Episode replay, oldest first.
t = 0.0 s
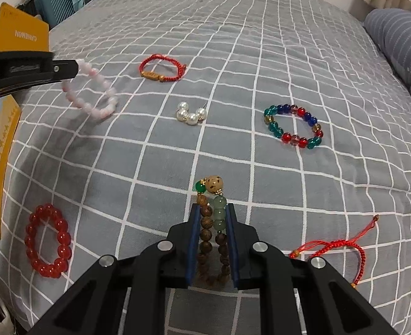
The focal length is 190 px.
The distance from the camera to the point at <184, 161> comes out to 7 inches.
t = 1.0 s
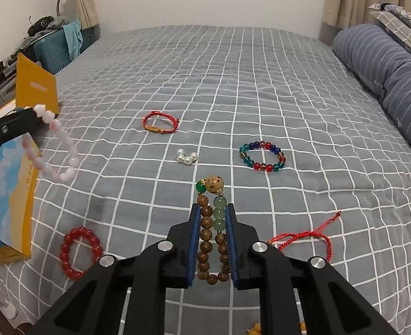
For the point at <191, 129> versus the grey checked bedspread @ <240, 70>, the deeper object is the grey checked bedspread @ <240, 70>.
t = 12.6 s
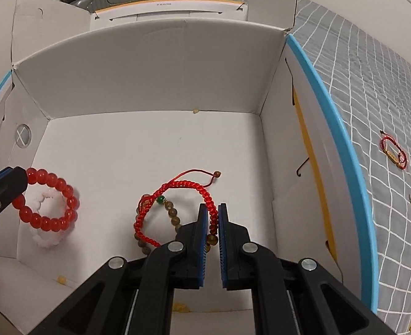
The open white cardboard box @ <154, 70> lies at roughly 7 inches from the camera.
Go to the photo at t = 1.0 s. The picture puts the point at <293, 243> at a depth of 8 inches.
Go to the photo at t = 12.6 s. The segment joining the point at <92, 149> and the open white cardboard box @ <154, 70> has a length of 5 inches.
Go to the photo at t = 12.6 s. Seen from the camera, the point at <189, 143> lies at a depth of 8 inches.
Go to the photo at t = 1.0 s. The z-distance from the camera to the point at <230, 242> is 3 inches.
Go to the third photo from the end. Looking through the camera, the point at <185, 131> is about 7 inches away.
